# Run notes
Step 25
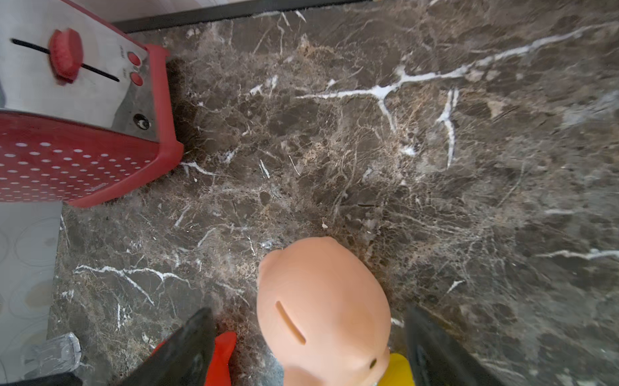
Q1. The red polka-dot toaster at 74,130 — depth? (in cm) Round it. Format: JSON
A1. {"answer_cm": 22}

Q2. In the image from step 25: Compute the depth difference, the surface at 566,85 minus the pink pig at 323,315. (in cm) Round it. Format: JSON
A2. {"answer_cm": 3}

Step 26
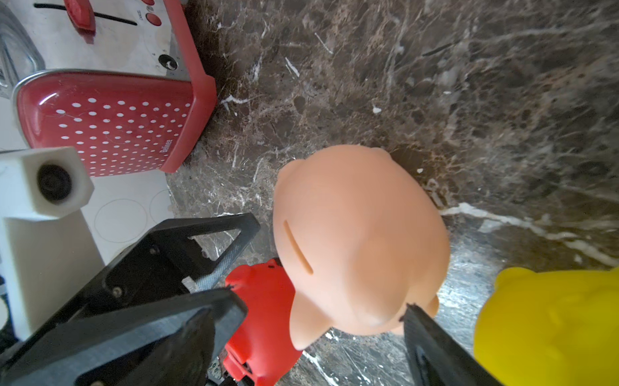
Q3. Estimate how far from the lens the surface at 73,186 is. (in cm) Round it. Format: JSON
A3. {"answer_cm": 13}

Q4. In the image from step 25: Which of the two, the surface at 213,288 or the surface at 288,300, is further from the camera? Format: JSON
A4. {"answer": "surface at 213,288"}

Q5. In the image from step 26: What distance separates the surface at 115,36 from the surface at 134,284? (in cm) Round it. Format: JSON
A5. {"answer_cm": 26}

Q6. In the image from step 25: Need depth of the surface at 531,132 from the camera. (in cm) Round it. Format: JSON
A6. {"answer_cm": 20}

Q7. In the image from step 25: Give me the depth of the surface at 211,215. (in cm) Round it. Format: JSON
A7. {"answer_cm": 32}

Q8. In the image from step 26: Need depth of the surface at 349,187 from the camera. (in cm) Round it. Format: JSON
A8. {"answer_cm": 12}

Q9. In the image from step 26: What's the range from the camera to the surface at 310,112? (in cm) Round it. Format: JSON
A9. {"answer_cm": 23}

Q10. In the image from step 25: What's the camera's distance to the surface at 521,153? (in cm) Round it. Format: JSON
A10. {"answer_cm": 20}

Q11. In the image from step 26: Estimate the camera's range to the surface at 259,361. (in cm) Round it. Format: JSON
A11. {"answer_cm": 22}

